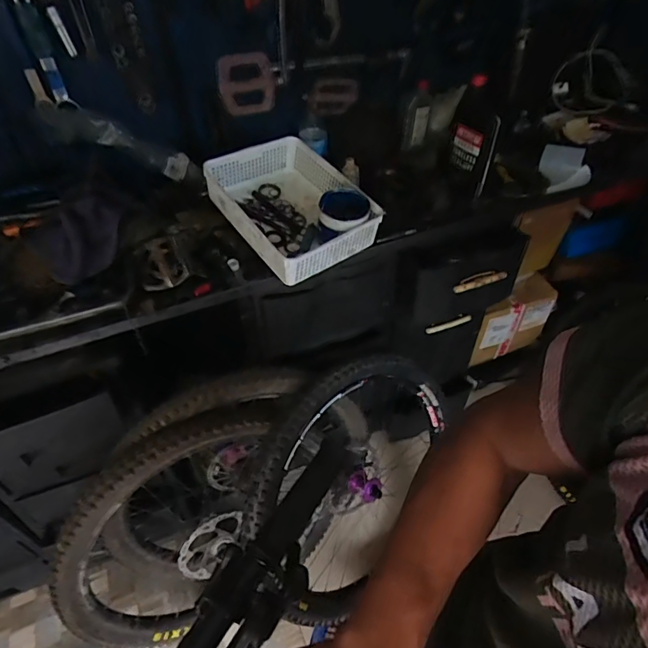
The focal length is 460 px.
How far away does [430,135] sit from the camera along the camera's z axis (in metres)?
1.349

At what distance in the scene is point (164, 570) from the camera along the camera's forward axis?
3.828 feet

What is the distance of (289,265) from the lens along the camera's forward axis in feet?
2.724

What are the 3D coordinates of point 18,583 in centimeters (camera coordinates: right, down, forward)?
(-85.3, 72.5, 127.9)

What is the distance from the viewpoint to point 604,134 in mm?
1215

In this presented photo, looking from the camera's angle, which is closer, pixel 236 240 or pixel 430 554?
pixel 430 554

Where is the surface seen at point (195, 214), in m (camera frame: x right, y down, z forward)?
(-0.283, -0.241, 1.009)

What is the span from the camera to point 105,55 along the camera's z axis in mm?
898

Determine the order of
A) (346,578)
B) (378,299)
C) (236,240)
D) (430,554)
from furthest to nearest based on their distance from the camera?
(346,578)
(378,299)
(236,240)
(430,554)

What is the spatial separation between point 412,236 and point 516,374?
36.45 inches

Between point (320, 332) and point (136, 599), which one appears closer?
point (320, 332)

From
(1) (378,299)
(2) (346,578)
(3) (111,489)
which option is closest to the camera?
(3) (111,489)

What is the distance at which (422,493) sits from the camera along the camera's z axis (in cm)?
40.2

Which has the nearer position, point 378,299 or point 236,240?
point 236,240

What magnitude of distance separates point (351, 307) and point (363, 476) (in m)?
0.463

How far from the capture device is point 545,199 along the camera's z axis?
1.146 meters

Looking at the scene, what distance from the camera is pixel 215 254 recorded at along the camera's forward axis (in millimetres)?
957

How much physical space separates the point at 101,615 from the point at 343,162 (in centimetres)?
117.4

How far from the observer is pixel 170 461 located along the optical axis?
90.2 centimetres

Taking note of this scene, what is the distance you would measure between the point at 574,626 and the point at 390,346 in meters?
0.996

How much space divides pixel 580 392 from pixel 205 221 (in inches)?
34.15

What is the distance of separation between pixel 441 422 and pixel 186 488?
713mm

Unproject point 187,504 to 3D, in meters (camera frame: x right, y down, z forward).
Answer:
(-0.345, 0.458, 1.160)
